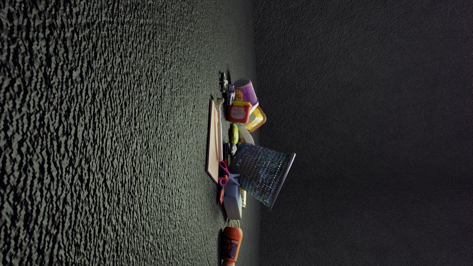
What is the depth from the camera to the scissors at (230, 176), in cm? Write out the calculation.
Opposite edges: (223, 160), (223, 186)
Real size across the line of sight ≈ 8.4 cm
Apparent size = 186 - 160 = 26 px
Focal length ≈ 340 px
Depth = focal length · real size / apparent size = 340 · 8.4 / 26 = 109.8 cm
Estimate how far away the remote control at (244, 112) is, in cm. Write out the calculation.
Opposite edges: (229, 106), (257, 106)
Real size across the line of sight ≈ 11.1 cm
Apparent size = 257 - 229 = 28 px
Depth = focal length · real size / apparent size = 340 · 11.1 / 28 = 134.8 cm
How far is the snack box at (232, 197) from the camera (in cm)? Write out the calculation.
Opposite edges: (230, 179), (230, 219)
Real size across the line of sight ≈ 14.1 cm
Apparent size = 219 - 179 = 40 px
Depth = focal length · real size / apparent size = 340 · 14.1 / 40 = 119.8 cm
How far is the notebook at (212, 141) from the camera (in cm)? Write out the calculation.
Opposite edges: (212, 99), (212, 179)
Real size across the line of sight ≈ 23.3 cm
Apparent size = 179 - 99 = 80 px
Depth = focal length · real size / apparent size = 340 · 23.3 / 80 = 99.0 cm
